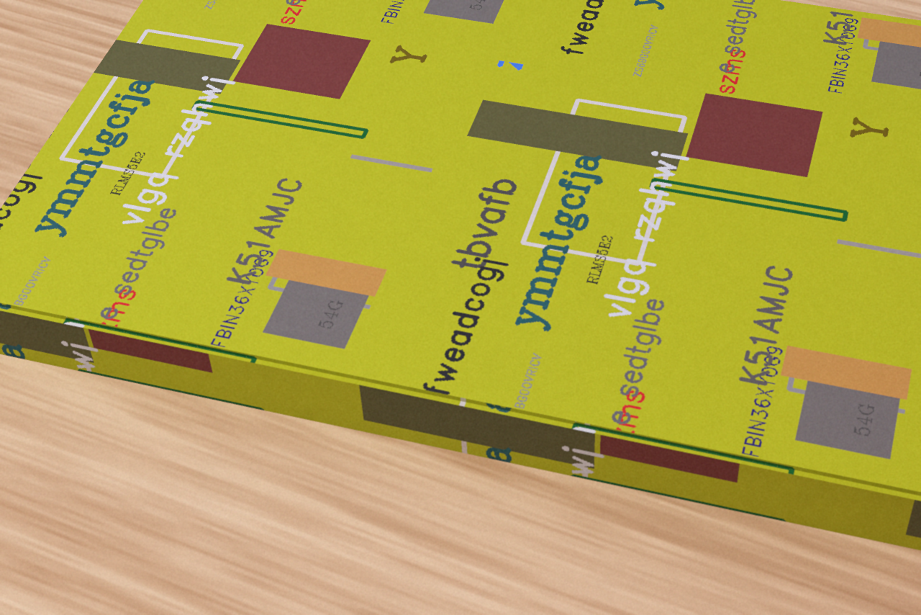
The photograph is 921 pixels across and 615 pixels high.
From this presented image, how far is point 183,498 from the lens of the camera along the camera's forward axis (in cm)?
29.9

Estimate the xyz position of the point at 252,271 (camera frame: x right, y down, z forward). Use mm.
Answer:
(-39, -7, 316)

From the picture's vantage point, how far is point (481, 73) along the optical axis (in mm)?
352

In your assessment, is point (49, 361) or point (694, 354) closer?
point (694, 354)

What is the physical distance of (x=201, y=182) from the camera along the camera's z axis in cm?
33.3

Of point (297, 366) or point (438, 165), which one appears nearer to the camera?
point (297, 366)

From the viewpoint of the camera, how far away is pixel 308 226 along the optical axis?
1.060ft

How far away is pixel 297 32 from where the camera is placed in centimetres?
36.4

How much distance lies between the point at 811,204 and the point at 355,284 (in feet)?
0.287

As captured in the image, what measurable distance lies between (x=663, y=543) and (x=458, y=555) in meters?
0.035

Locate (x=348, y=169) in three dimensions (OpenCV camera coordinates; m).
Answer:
(-0.022, -0.027, 0.334)

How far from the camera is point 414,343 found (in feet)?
0.990

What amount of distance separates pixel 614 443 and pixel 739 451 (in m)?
0.021

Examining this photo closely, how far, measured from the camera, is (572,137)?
0.337 metres

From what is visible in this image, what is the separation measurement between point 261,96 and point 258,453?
0.273ft

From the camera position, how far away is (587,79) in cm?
34.9

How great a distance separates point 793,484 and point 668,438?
0.022 m

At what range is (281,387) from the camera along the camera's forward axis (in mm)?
304

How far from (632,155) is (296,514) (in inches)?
3.86

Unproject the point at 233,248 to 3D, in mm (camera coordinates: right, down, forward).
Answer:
(-43, -11, 320)
